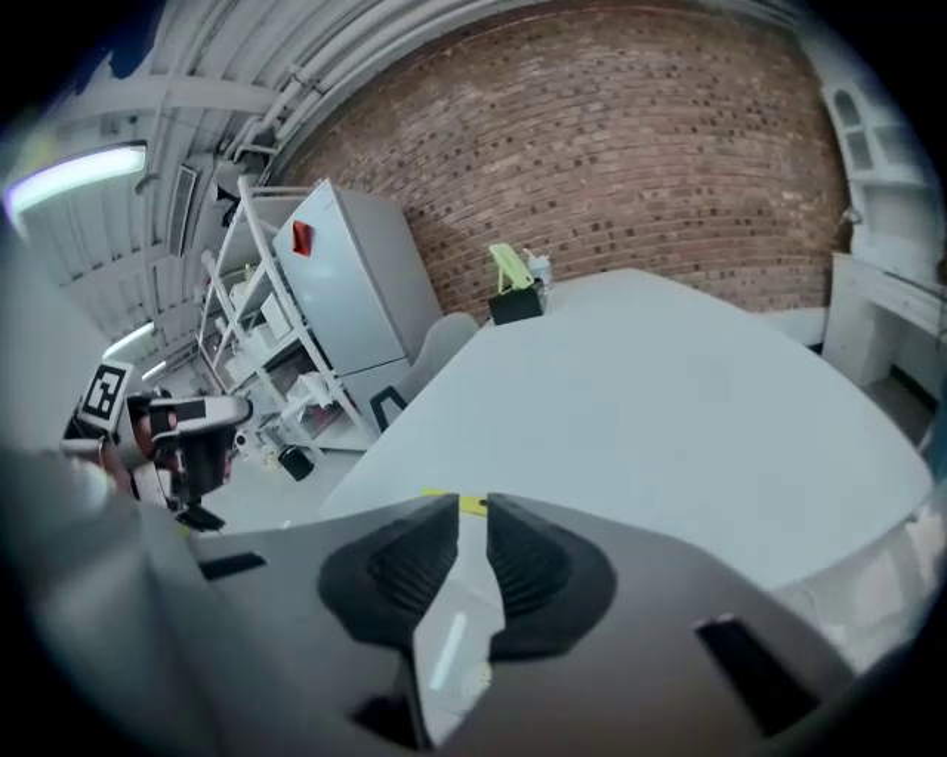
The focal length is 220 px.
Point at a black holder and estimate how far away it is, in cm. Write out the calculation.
Pixel: (515, 306)
Endpoints: (489, 310), (538, 299)
Size in pixels = sqrt((538 - 489)^2 + (310 - 299)^2) = 50 px
Physical size: about 13.9 cm
Distance = focal length * physical size / size in pixels = 220 * 13.9 / 50 = 61.2 cm
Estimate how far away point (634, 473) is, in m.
0.143
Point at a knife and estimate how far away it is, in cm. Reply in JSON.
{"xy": [471, 504], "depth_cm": 17.0}
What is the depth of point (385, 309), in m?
0.892
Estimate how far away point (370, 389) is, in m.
1.145
